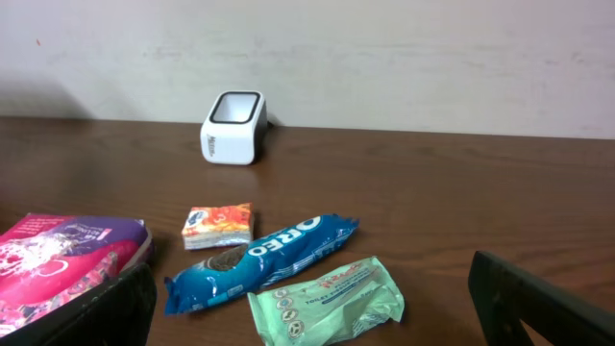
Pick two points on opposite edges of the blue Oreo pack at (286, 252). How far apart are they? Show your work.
True span ≈ 18.6 cm
Edges: (168, 299), (358, 225)
Span in pixels = √((358 - 168)² + (299 - 225)²) = 204 px
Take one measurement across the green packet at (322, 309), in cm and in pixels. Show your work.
True span ≈ 11.6 cm
Edges: (256, 329), (396, 287)
Span in pixels = √((396 - 256)² + (329 - 287)²) = 146 px
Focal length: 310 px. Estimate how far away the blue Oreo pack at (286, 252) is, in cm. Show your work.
Depth = focal length × true span / span in pixels = 310 × 18.6 / 204 = 28.3 cm
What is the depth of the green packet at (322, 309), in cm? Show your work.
Depth = focal length × true span / span in pixels = 310 × 11.6 / 146 = 24.6 cm
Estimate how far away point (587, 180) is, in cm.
43.1
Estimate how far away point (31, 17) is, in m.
0.62
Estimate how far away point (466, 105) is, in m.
0.55
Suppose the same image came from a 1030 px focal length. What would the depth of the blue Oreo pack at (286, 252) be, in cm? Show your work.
Depth = focal length × true span / span in pixels = 1030 × 18.6 / 204 = 93.9 cm
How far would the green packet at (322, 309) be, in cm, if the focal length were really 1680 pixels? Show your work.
Depth = focal length × true span / span in pixels = 1680 × 11.6 / 146 = 133.5 cm
